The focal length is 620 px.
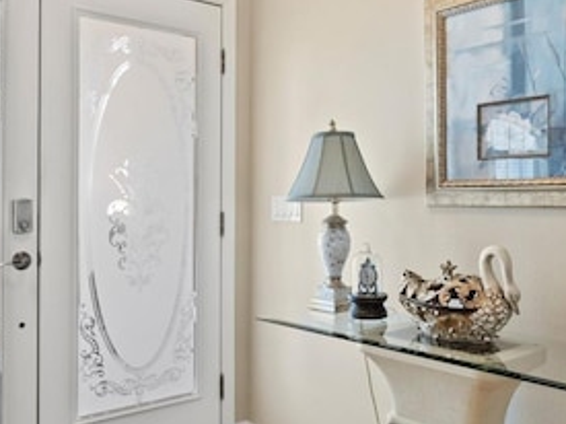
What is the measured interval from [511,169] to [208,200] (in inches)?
58.2

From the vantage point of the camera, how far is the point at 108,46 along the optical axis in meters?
2.67

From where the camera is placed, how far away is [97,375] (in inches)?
105

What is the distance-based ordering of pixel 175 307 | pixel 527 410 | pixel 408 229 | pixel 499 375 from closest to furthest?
1. pixel 499 375
2. pixel 527 410
3. pixel 408 229
4. pixel 175 307

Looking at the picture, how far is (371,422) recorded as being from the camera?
2.52m

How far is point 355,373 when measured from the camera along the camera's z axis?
2.59 meters

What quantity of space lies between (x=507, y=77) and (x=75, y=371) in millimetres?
2039

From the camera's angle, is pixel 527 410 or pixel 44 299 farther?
pixel 44 299

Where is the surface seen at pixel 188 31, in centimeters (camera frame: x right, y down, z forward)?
(-44, -85, 290)

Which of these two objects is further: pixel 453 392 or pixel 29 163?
pixel 29 163

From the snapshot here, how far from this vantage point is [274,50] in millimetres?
2987

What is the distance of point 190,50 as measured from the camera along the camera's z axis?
9.53 ft

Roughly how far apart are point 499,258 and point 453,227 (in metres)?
0.42

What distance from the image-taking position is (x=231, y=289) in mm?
3064

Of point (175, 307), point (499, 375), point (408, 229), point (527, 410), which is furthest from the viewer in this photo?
point (175, 307)

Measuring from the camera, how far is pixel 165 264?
286cm

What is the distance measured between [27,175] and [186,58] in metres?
0.91

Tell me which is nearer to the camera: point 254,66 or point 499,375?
point 499,375

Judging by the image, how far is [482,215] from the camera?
6.86ft

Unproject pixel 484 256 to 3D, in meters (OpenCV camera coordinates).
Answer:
(0.58, 0.13, 1.76)

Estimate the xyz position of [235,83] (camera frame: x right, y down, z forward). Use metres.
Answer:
(-0.23, -0.64, 3.06)

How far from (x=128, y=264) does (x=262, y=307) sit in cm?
72

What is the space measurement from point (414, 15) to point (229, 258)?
144cm
